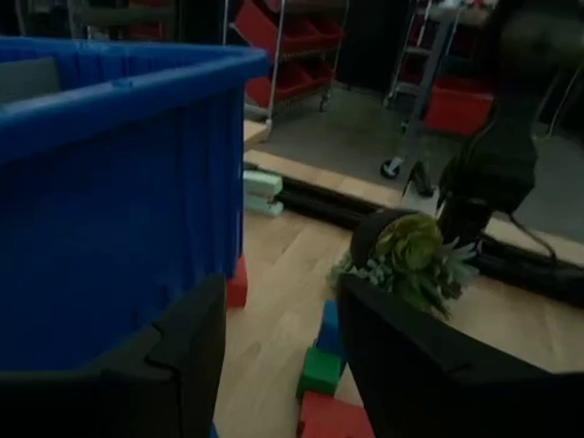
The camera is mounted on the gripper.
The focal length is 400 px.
**Question:** From the camera's view, to reach the blue bin @ column 48, row 200, which way must the small succulent plant @ column 419, row 269 travel horizontally?
**Answer:** Left.

**Question:** To get to the blue bin @ column 48, row 200, what vertical direction in the photo does the small succulent plant @ column 419, row 269 need to move in?
**Answer:** Up.

**Question:** hey, quick one: if someone slid the blue bin @ column 48, row 200 over to the small succulent plant @ column 419, row 269, would it be getting closer to the camera or farther from it?
**Answer:** Farther.

